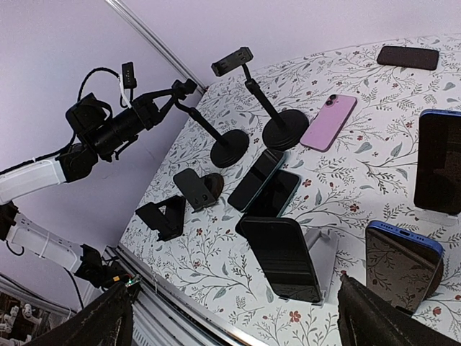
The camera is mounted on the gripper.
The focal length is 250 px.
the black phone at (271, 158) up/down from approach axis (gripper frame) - Down 0.103 m.
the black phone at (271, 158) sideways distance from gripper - Right 0.083 m.
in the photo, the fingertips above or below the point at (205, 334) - Above.
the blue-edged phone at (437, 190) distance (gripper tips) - 0.278 m.
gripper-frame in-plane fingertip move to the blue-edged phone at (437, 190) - Right 0.246 m, then down 0.028 m.
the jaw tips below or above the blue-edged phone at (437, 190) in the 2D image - Below.
